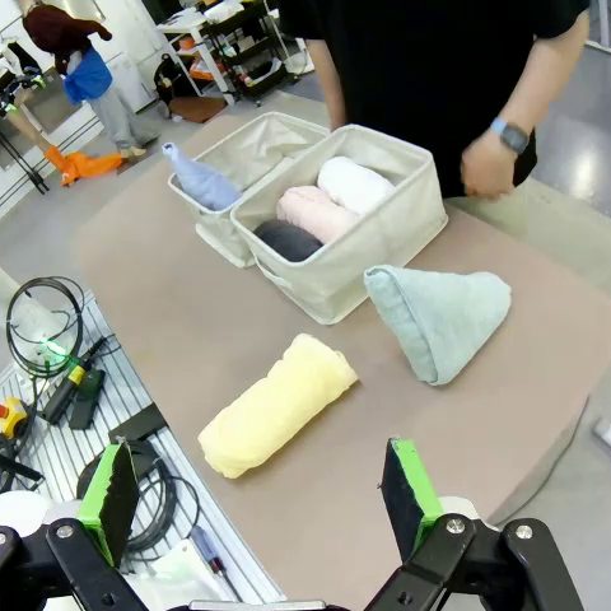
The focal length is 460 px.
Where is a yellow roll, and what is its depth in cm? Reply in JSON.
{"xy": [312, 374], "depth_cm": 59.1}
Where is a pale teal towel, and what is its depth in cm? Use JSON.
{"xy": [443, 317], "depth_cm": 50.5}
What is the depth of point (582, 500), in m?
1.035
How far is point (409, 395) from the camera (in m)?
0.588
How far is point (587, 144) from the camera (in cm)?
177.8
